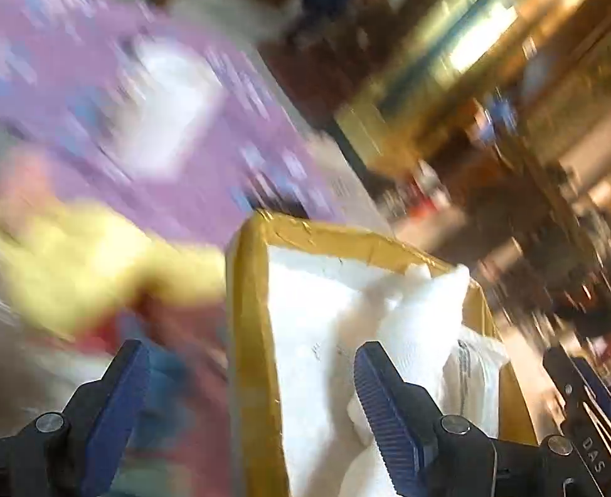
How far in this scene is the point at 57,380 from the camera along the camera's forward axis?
0.170 metres

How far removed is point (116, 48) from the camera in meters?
0.449

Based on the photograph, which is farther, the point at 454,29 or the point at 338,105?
the point at 338,105

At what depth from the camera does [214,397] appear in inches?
10.09

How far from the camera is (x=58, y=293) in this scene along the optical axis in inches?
6.72

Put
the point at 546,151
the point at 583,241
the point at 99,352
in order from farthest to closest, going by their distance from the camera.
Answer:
the point at 546,151, the point at 583,241, the point at 99,352

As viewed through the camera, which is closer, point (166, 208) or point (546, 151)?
point (166, 208)

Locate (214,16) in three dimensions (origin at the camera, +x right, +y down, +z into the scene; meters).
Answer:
(-0.760, -2.128, 2.995)

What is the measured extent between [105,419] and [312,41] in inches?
142.02

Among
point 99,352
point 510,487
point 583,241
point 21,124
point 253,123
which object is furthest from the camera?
point 583,241

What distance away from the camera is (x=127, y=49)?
0.457m

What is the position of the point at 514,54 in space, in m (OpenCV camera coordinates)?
(1.233, -1.087, 1.776)

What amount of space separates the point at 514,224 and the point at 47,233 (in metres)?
0.993

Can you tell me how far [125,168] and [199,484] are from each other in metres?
0.271

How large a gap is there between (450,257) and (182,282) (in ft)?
2.810

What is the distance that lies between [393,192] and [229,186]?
86.16 inches

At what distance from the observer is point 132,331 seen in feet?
0.764

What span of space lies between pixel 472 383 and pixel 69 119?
15.86 inches

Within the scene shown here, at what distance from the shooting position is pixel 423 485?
0.066 metres

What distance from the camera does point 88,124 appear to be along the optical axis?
335 mm

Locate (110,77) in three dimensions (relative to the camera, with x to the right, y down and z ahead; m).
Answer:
(-0.234, -0.215, 0.401)

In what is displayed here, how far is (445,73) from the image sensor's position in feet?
6.058

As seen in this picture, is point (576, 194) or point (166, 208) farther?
point (576, 194)
